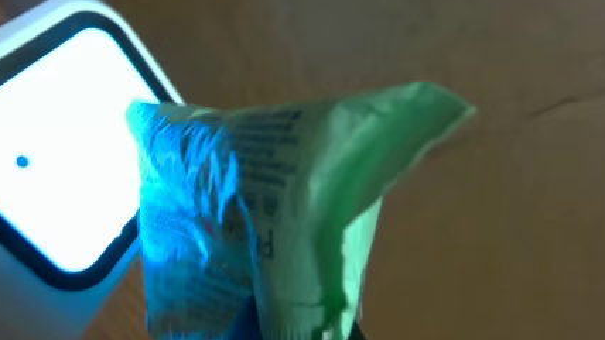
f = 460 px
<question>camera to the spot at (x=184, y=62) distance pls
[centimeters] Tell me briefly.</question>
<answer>Somewhere near 24.9 cm.</answer>
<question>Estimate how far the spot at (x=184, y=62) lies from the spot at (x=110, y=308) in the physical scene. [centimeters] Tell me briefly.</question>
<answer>13.4 cm or so.</answer>
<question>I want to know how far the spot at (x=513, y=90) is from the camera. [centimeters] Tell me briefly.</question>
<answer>Roughly 23.1 cm from the viewpoint.</answer>
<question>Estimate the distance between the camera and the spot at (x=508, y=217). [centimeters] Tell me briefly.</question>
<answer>Maybe 26.1 cm.</answer>
